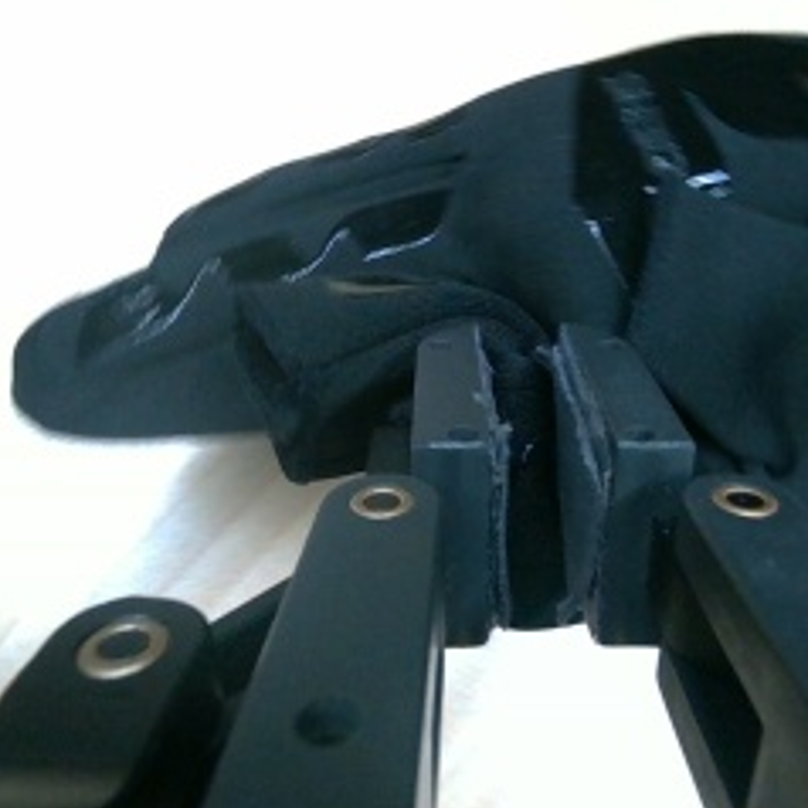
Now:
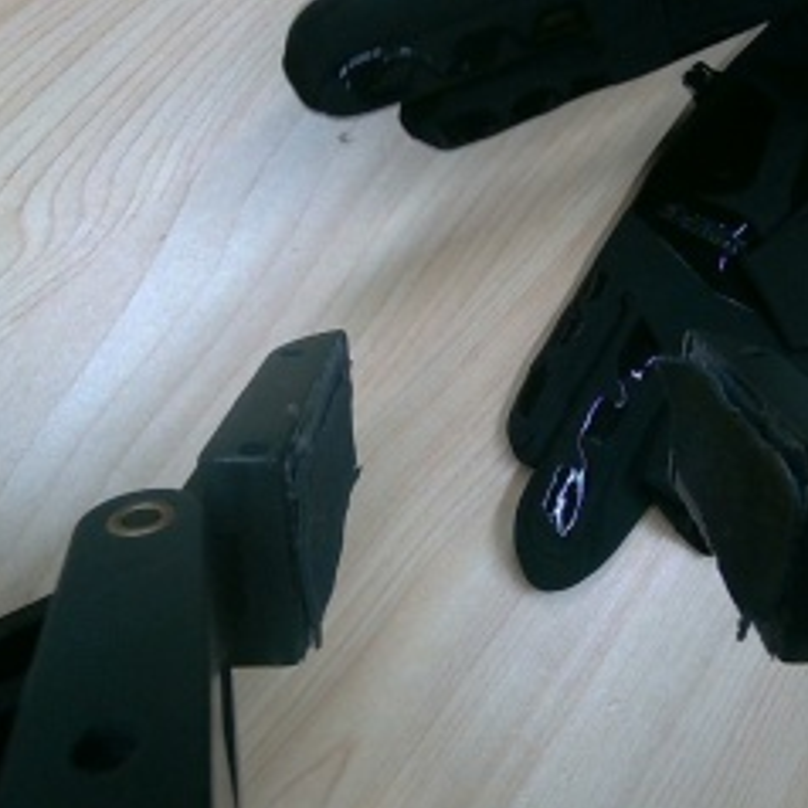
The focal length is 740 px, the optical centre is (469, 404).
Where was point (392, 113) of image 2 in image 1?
hidden
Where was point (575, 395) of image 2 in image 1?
hidden
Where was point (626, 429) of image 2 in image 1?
hidden
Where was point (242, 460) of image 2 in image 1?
on the gripper
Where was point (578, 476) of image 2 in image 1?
hidden
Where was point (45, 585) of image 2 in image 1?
hidden
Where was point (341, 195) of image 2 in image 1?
hidden
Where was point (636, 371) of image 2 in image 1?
hidden
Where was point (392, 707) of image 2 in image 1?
out of view
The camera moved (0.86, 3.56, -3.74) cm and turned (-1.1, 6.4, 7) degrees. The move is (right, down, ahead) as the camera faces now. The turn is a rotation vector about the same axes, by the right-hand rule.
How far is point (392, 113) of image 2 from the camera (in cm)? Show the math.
In image 1: hidden, so can't triangulate
Depth by eye ≈ 23.2 cm
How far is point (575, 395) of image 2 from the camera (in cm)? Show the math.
In image 1: hidden, so can't triangulate
Depth by eye ≈ 20.5 cm
